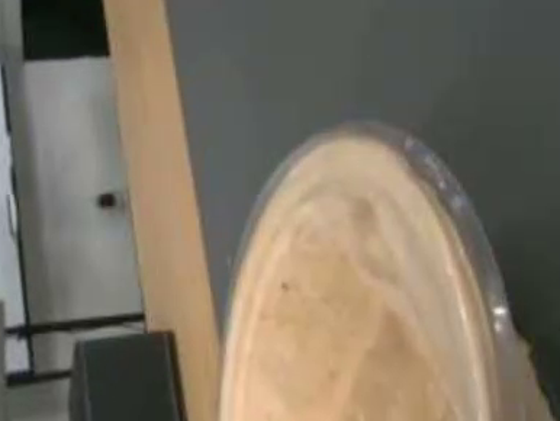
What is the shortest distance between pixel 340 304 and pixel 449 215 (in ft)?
0.326

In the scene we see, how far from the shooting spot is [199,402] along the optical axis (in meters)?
0.587

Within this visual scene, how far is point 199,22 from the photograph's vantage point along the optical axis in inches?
21.06

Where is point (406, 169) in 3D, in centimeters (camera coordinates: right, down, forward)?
(2.8, -0.7, 16.9)

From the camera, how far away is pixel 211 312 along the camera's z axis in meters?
0.539

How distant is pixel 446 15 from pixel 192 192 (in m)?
0.341

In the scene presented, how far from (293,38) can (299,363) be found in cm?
15.1

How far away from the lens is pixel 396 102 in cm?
29.5

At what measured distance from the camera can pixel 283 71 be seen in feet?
1.304

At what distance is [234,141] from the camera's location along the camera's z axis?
0.474 metres

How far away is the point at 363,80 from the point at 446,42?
5.9 cm

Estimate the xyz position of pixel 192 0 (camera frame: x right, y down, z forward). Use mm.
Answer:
(-69, -120, 550)

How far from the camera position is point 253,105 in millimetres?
442

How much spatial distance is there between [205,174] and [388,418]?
31.4 centimetres

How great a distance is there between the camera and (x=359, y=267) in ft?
0.734

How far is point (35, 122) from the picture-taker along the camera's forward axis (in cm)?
324.9

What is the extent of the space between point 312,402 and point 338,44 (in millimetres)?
127

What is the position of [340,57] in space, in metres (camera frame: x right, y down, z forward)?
(0.026, -0.052, 0.337)
